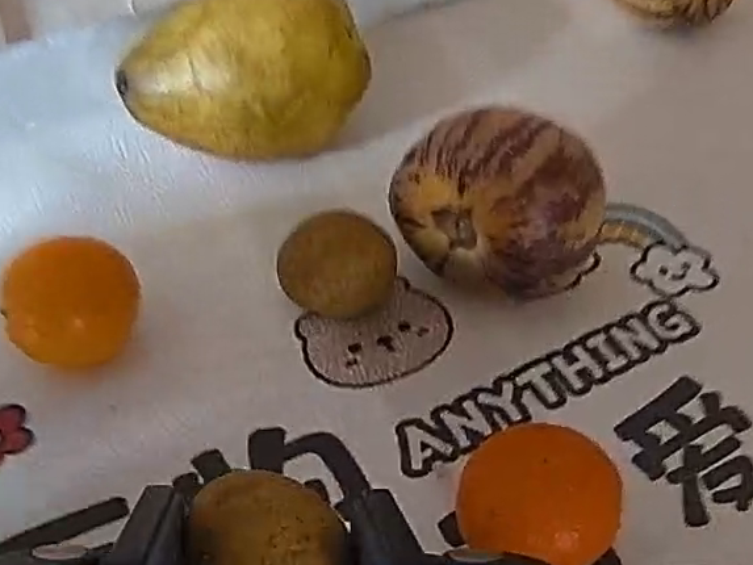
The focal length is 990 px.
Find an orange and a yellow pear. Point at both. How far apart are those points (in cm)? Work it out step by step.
Orange: at (540, 496), depth ~ 18.3 cm
Yellow pear: at (249, 68), depth ~ 26.7 cm
Difference across the image ~ 11.5 cm
Depth difference = 26.7 - 18.3 = 8.4 cm
Total distance = sqrt(difference across the image**2 + depth difference**2) = sqrt(11.5**2 + 8.4**2) = 14.2 cm
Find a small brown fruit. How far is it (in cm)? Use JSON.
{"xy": [334, 264], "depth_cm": 24.2}
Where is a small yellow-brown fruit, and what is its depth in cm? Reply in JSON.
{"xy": [267, 545], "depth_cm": 13.0}
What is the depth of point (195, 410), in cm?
23.7
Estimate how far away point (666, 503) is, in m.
0.202
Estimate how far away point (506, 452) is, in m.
0.192
